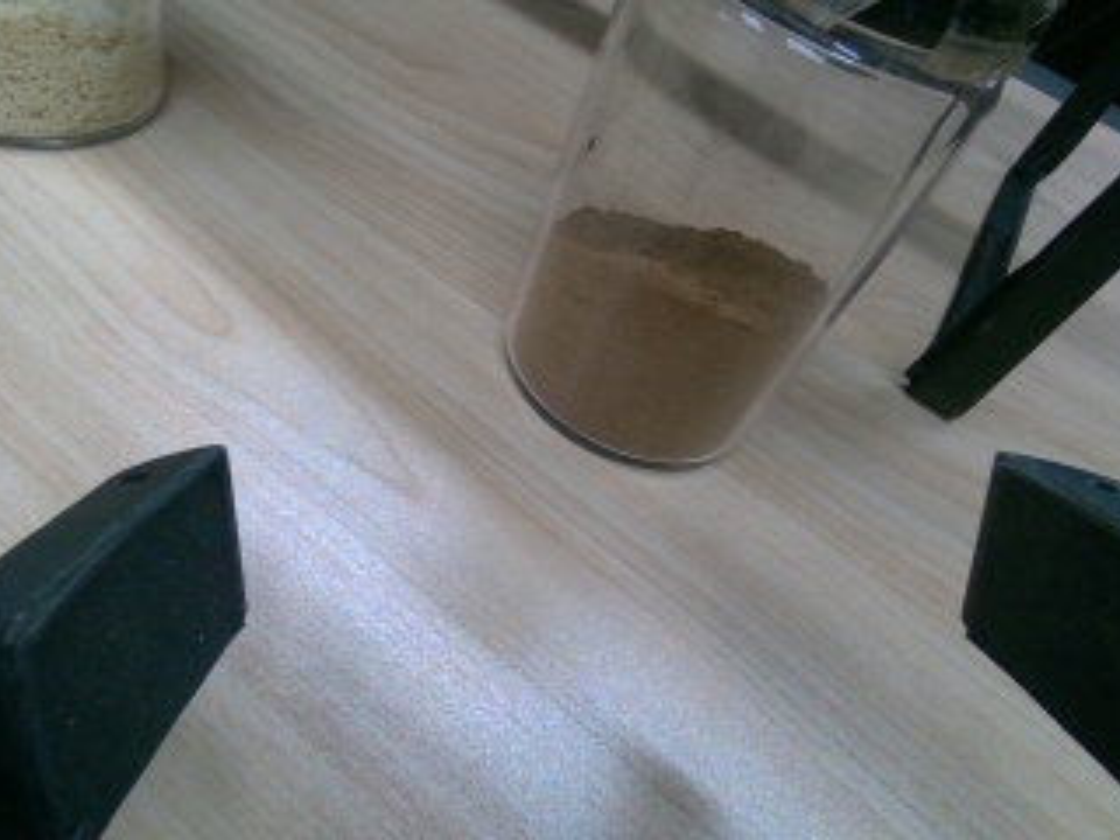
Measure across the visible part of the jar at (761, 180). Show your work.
True span ≈ 5.6 cm
Endpoints: (595, 60), (876, 264)
Span in the image = √((876 - 595)² + (264 - 60)²) = 347 px
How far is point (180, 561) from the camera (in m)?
0.072
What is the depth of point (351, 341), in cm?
15.3
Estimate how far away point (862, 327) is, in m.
0.211
